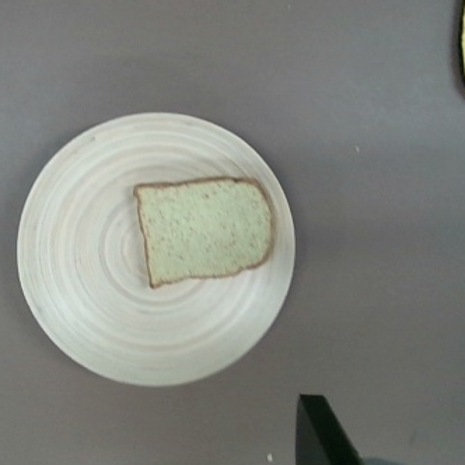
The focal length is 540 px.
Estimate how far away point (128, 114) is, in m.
0.609
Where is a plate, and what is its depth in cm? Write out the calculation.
Location: (174, 334)
Opposite edges: (17, 250), (293, 250)
Apparent size = 293 - 17 = 276 px
Real size: about 29.9 cm
Depth = focal length * real size / apparent size = 540 * 29.9 / 276 = 58.5 cm
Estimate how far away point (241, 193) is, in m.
0.581
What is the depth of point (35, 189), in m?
0.567
